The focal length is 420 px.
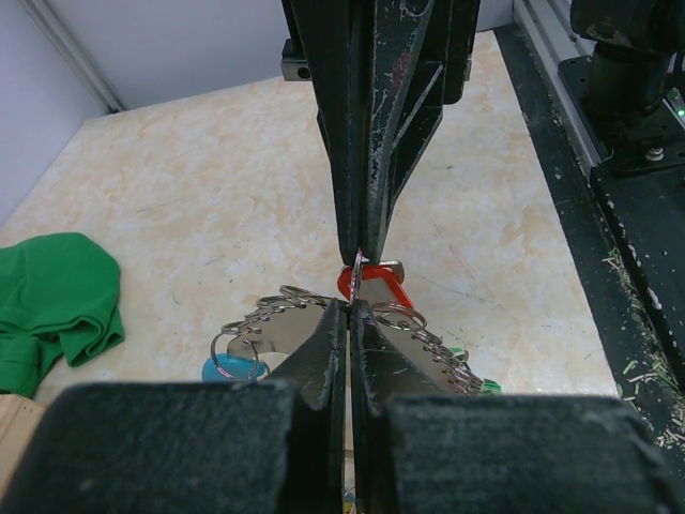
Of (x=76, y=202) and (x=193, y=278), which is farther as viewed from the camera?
(x=76, y=202)

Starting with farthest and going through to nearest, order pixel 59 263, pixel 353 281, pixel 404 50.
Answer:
1. pixel 59 263
2. pixel 353 281
3. pixel 404 50

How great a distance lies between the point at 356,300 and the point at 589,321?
22.7 centimetres

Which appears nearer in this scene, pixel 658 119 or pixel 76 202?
pixel 658 119

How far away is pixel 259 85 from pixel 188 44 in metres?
0.16

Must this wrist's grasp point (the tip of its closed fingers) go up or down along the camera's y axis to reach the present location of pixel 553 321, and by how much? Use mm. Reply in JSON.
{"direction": "down", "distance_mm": 27}

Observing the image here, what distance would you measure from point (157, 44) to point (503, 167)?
0.62 m

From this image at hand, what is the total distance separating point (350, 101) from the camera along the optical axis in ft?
0.41

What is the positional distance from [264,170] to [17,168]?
410 mm

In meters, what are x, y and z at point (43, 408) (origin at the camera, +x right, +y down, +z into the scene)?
(-0.248, 0.123, 0.337)

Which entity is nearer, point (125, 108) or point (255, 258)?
point (255, 258)

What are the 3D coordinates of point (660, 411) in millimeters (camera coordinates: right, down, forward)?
(200, 98, 264)

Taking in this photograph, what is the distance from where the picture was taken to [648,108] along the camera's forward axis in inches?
15.18

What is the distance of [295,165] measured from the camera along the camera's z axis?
500 millimetres

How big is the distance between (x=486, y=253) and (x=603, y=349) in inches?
4.39

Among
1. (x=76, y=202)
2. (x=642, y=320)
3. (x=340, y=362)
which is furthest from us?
(x=76, y=202)

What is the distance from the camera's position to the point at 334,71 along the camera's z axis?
122mm

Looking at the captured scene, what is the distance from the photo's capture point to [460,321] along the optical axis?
0.32 meters

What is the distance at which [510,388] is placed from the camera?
0.923 ft

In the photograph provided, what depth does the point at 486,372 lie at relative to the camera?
29.2 centimetres

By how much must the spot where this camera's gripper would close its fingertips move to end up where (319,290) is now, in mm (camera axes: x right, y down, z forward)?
(-26, 10, 224)

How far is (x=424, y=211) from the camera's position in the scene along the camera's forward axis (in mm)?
401

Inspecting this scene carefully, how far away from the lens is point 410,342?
17.2 cm

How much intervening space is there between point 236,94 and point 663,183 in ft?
1.88

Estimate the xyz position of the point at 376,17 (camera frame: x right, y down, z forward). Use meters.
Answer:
(0.008, -0.067, 0.116)

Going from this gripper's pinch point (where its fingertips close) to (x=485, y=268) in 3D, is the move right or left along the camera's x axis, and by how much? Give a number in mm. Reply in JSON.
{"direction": "right", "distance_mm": 113}

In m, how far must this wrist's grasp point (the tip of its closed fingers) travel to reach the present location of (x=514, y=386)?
0.19
